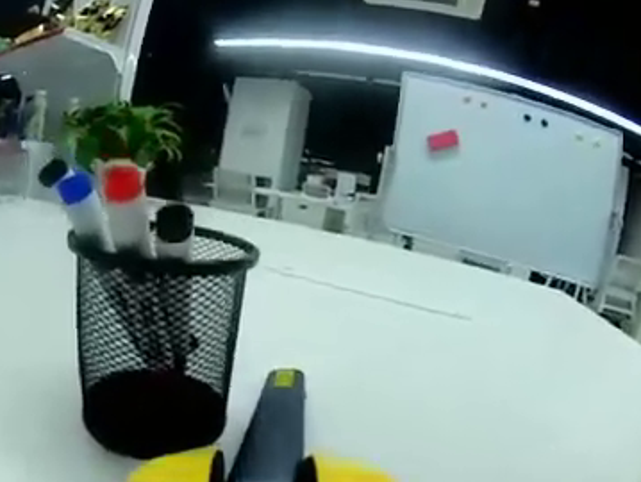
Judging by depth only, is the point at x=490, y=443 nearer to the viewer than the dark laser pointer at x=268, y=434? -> No.
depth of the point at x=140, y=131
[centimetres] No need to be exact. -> Estimated at 85 cm.
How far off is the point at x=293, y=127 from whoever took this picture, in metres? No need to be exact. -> Somewhere near 5.94 m.
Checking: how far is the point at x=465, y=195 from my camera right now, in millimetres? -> It's about 1250 mm away.
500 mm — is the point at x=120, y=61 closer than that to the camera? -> No.
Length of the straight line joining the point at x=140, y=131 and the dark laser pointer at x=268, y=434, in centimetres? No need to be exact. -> It's about 92 cm.
